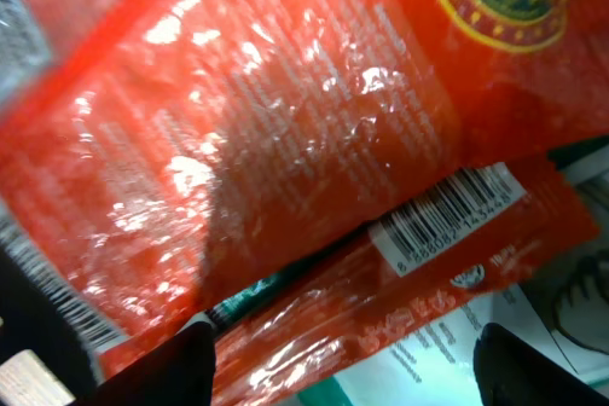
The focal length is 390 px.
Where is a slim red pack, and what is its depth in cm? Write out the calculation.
Position in the image: (364, 301)
Edge pixels: (218, 362), (568, 187)
Span in pixels = sqrt((568 - 218)^2 + (362 - 187)^2) = 391 px
Actual span ≈ 9.2 cm
Depth = focal length * actual span / span in pixels = 390 * 9.2 / 391 = 9.2 cm
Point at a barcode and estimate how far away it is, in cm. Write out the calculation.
Position in the image: (436, 219)
Edge pixels: (381, 253), (510, 174)
Span in pixels = sqrt((510 - 381)^2 + (253 - 174)^2) = 151 px
Actual span ≈ 2.9 cm
Depth = focal length * actual span / span in pixels = 390 * 2.9 / 151 = 7.5 cm
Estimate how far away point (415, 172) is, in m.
0.069
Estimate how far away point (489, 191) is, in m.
0.073
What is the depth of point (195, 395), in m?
0.088
